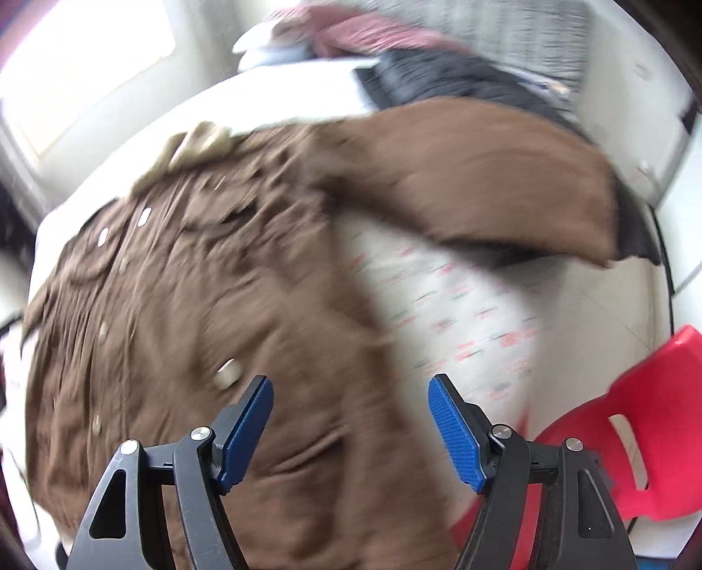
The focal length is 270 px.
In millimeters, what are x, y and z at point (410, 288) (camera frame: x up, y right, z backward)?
(17, 53, -241)

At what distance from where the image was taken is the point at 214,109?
658 millimetres

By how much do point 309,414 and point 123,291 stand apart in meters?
0.29

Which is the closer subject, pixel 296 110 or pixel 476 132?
pixel 476 132

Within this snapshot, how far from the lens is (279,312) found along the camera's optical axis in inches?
7.54

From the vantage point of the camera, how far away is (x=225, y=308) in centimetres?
20.4

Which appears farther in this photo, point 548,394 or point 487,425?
point 548,394

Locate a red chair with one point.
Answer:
(636, 434)

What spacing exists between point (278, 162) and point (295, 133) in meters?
0.07

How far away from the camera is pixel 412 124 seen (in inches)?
10.47

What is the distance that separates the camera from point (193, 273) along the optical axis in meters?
0.24

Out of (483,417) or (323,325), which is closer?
(483,417)

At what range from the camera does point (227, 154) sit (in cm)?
37.7

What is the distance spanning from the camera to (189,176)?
37.0 centimetres

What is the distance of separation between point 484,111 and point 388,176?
5.33 inches

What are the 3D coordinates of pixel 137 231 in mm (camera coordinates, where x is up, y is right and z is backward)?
(119, -335, -316)

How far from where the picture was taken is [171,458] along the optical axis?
0.06 metres

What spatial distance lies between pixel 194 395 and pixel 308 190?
23.0 centimetres
